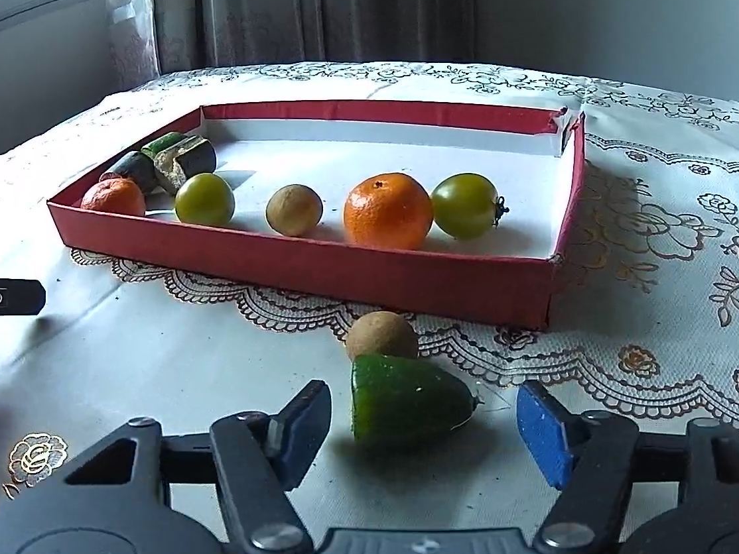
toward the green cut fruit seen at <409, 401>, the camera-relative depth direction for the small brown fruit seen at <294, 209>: closer
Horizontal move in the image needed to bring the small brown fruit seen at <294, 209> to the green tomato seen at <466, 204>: right.
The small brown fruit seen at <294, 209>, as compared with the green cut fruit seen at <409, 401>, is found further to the left in the image.
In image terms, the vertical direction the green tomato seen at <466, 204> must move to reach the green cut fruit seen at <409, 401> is down.
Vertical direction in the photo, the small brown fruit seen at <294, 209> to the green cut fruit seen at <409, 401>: down.
